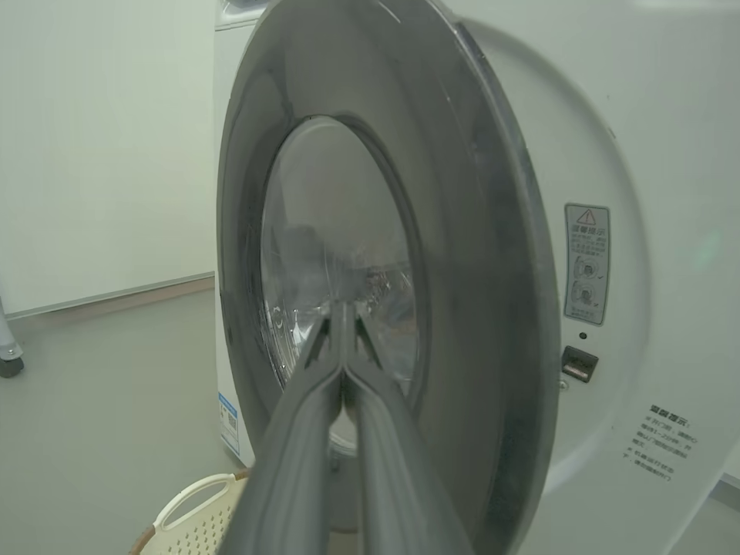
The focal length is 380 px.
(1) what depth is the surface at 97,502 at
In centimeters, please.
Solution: 53.6 centimeters
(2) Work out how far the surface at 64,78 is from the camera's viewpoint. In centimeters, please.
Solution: 78.9 centimeters
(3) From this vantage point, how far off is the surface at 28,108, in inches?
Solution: 30.0 inches
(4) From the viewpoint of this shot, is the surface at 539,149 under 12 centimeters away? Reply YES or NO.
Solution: NO
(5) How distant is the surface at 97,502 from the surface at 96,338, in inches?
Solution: 20.9 inches
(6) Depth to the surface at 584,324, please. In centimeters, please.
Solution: 27.5 centimeters
